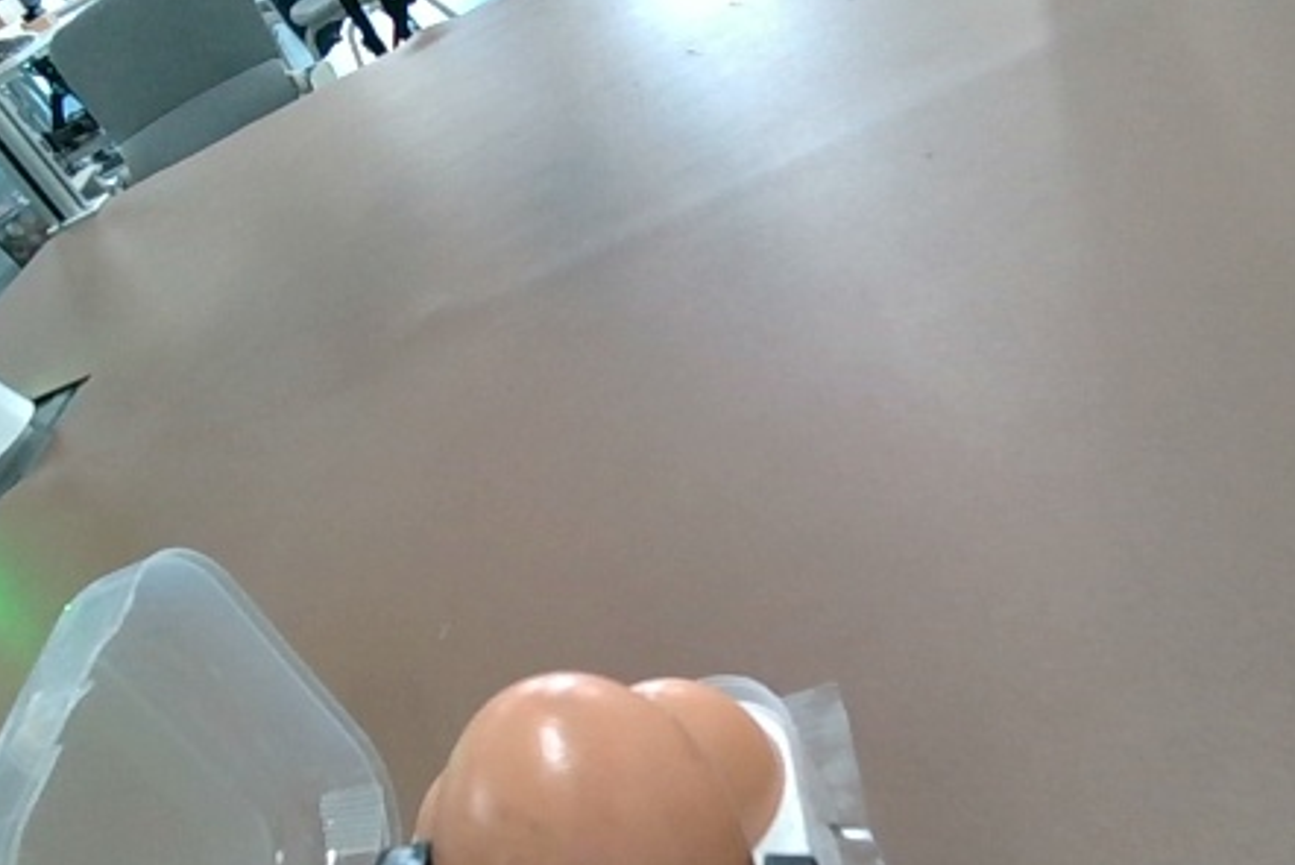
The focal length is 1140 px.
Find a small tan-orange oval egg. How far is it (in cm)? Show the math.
Location: (736, 746)
Edge pixels: (675, 678), (776, 815)
Span in the image = √((776 − 675)² + (815 − 678)²) = 170 px
True span ≈ 3.7 cm
Distance = focal length × true span ÷ span in the image = 1140 × 3.7 ÷ 170 = 24.8 cm
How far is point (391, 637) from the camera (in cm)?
40.9
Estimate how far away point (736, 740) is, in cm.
23.9
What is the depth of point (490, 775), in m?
0.16
